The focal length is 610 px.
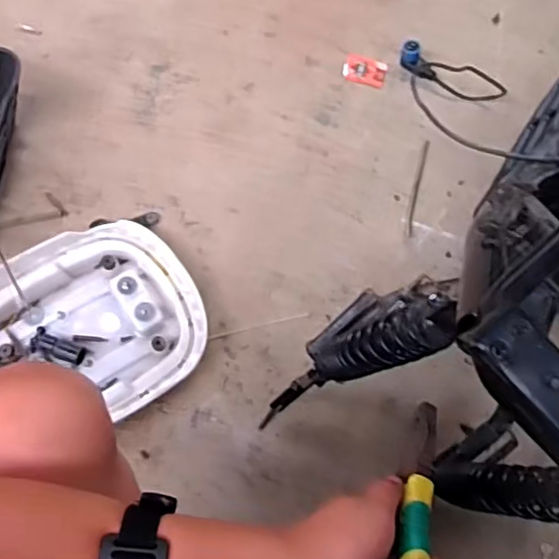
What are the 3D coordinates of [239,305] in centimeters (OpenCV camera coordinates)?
(-6.1, 4.0, 89.6)

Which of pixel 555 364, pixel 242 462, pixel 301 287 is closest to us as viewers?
pixel 555 364

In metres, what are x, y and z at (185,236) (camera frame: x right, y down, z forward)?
(-0.146, -0.065, 0.935)

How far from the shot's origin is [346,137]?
1.03m

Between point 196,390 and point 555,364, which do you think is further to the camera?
point 196,390

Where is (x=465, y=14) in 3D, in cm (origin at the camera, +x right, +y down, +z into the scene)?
(33.5, -48.1, 116.9)

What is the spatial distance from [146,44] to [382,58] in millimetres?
410

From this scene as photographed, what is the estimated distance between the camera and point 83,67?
1.03 metres

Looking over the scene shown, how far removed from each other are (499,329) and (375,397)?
530 millimetres

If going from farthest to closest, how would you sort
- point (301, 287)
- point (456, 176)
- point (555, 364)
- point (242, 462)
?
1. point (456, 176)
2. point (301, 287)
3. point (242, 462)
4. point (555, 364)

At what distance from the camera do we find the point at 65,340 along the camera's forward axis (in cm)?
82.7

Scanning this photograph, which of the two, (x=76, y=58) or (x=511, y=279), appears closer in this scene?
(x=511, y=279)

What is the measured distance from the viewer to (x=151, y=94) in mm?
1022

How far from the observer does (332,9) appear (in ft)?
3.73

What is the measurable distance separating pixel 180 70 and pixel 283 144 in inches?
8.86

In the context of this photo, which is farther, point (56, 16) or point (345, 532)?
point (56, 16)

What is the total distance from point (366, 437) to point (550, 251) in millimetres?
541

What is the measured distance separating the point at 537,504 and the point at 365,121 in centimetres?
68.1

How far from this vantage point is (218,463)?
802 millimetres

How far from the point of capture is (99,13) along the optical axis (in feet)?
3.58

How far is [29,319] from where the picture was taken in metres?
0.84

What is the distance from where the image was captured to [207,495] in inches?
30.91

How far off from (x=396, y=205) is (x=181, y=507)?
0.56 metres
